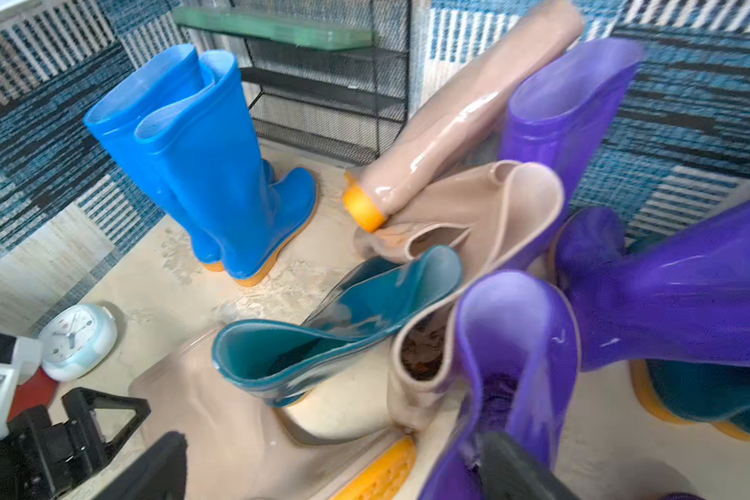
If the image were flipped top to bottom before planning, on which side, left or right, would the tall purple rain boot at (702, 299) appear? right
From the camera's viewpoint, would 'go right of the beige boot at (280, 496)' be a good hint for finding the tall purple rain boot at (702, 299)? yes
